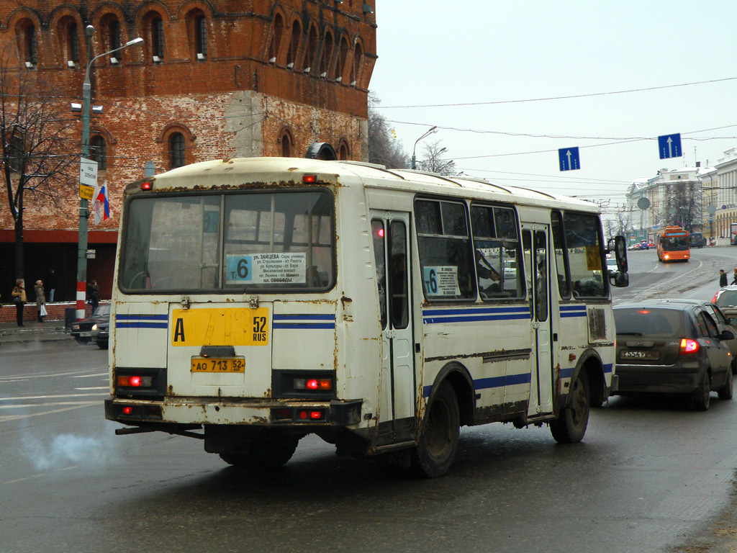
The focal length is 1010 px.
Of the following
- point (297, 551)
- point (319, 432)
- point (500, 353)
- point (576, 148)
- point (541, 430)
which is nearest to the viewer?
point (297, 551)

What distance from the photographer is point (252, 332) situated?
7520 mm

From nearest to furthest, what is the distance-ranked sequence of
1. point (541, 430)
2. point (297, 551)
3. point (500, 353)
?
point (297, 551) < point (500, 353) < point (541, 430)

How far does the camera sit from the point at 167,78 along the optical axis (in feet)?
148

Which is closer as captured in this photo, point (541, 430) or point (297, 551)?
point (297, 551)

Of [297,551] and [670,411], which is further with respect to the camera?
[670,411]

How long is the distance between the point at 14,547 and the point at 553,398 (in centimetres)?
586

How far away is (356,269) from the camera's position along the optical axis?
7.46 metres

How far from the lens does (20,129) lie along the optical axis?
138ft

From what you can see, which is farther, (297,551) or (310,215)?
(310,215)

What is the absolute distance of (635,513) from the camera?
7.23m

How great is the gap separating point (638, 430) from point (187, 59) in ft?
120

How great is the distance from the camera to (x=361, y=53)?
52.8m

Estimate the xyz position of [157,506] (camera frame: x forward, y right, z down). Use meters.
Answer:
(7.43, -1.56, 1.70)

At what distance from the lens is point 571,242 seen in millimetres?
11320

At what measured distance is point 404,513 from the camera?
282 inches

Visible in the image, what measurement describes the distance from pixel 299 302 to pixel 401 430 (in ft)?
4.45

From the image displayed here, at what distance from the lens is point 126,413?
25.5 feet

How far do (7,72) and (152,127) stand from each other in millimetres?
7323

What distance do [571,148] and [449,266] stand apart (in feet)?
113

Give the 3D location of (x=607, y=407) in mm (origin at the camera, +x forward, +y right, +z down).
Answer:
(14258, 3388, 1850)

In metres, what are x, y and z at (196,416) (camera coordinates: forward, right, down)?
(7.53, -1.29, 1.05)

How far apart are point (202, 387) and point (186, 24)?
39.1 metres
